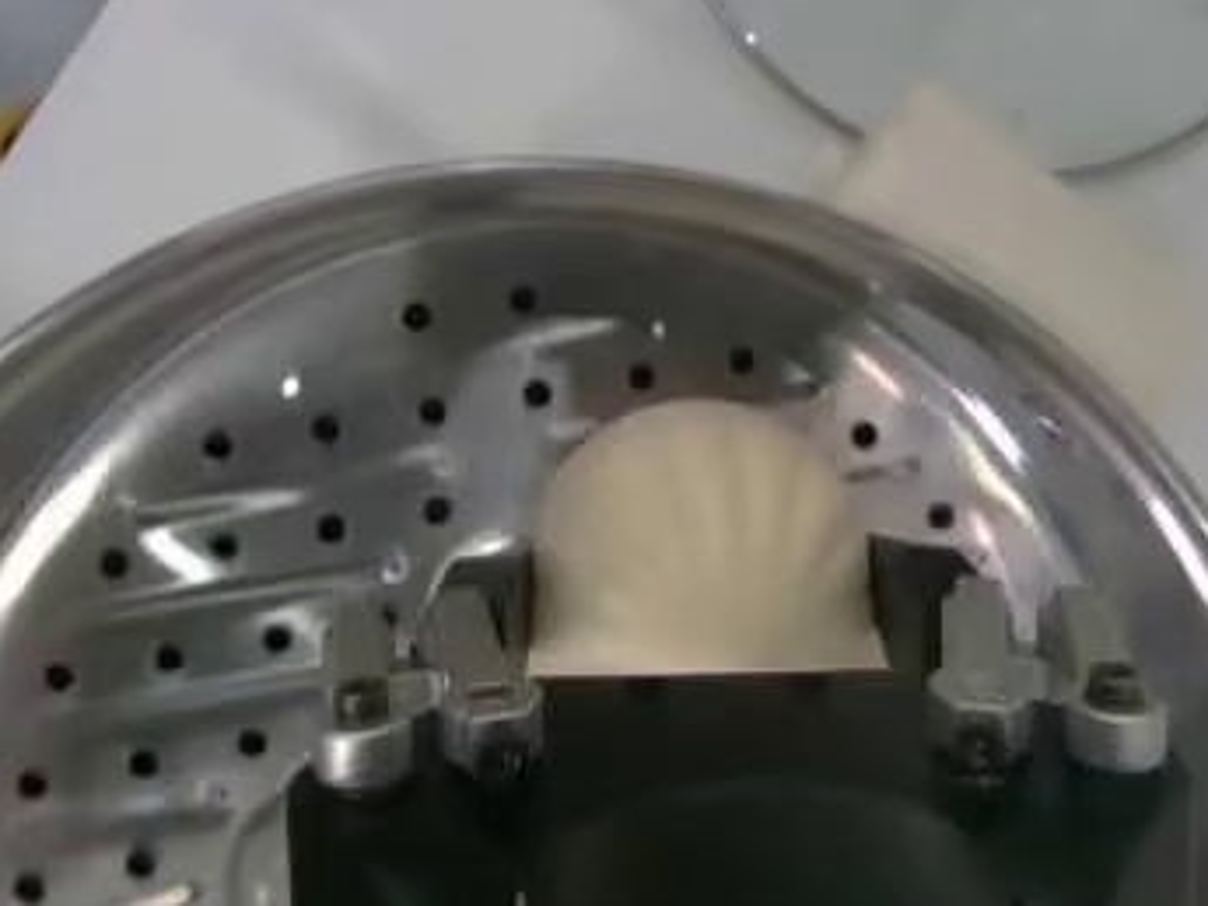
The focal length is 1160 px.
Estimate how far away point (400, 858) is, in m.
0.131
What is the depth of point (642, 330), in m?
0.286
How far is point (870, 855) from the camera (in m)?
0.124
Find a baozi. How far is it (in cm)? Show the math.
Location: (698, 543)
Endpoints: (538, 540), (867, 533)
Apparent size = sqrt((867 - 538)**2 + (540 - 533)**2) = 329 px
True size ~ 6.6 cm
Distance = focal length * true size / apparent size = 1160 * 6.6 / 329 = 23.3 cm
